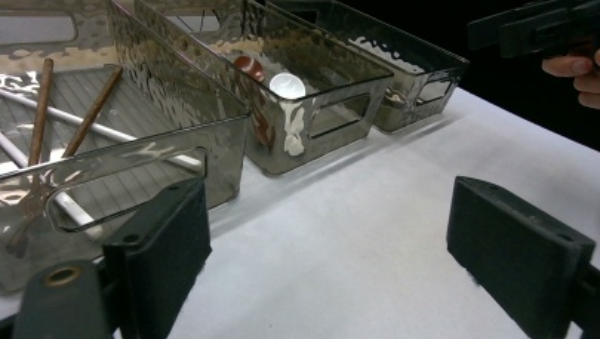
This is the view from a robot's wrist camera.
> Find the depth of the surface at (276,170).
That's 27.6 centimetres.
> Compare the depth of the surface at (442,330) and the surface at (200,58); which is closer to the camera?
The surface at (442,330) is in front.
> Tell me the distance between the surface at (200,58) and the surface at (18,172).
About 19.0 centimetres apart.
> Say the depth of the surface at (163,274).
7.0 centimetres from the camera.
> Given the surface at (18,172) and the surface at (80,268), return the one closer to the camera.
The surface at (80,268) is the nearer one.
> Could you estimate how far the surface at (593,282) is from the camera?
I'd estimate 6.3 centimetres.
